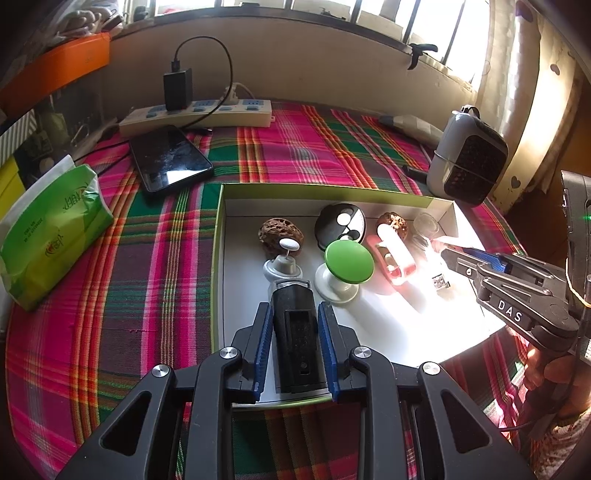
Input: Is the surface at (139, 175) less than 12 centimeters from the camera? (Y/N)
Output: N.
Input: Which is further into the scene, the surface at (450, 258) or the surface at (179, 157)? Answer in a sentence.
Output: Comparing the surface at (450, 258) with the surface at (179, 157), the object at greater depth is the surface at (179, 157).
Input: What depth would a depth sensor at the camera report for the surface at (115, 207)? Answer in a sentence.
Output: Measured from the camera, the surface at (115, 207) is 17.1 centimeters away.
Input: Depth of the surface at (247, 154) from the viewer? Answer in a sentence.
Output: The surface at (247, 154) lies at roughly 24.8 centimeters from the camera.
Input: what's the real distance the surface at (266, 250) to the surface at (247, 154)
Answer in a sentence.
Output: The surface at (266, 250) and the surface at (247, 154) are 14.3 centimeters apart.
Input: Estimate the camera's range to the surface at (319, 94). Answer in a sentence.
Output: From the lens, the surface at (319, 94) is about 41.6 centimeters away.
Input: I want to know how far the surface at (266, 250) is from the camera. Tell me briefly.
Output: The camera depth at the surface at (266, 250) is 16.9 centimeters.
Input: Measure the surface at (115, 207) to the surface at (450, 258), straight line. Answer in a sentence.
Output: A straight line from the surface at (115, 207) to the surface at (450, 258) would be 31.6 centimeters long.
